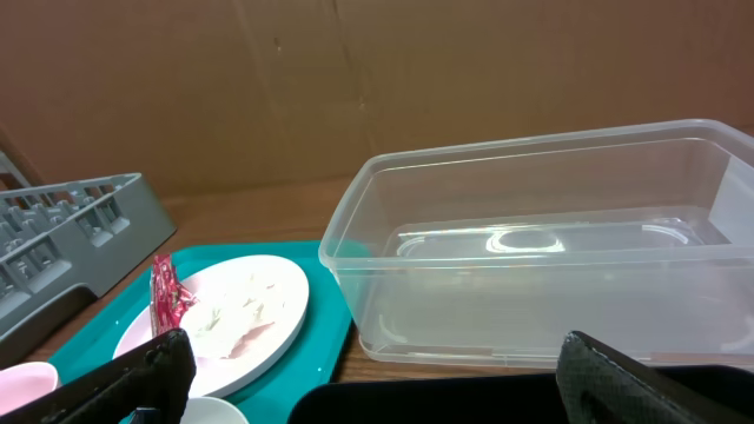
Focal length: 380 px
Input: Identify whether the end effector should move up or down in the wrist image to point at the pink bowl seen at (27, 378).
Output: down
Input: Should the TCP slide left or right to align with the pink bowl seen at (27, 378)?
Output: left
